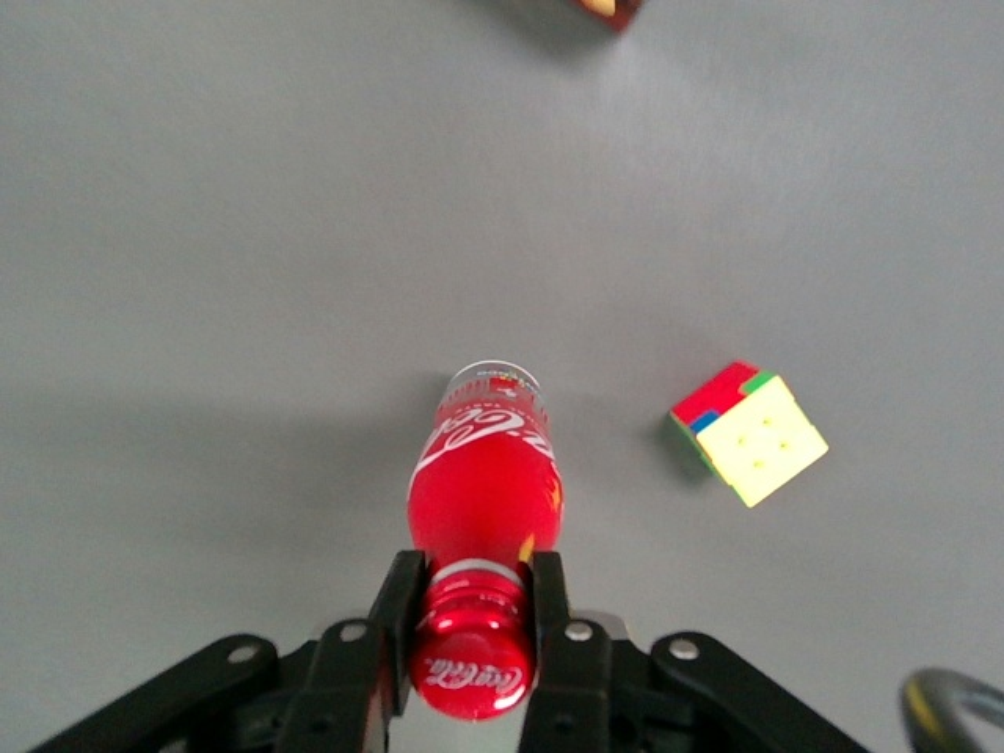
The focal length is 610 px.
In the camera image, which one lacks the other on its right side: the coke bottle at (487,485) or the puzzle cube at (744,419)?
the puzzle cube
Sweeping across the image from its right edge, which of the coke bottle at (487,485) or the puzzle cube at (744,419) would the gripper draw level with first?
the puzzle cube
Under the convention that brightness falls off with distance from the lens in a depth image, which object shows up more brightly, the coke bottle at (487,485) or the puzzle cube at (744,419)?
the coke bottle
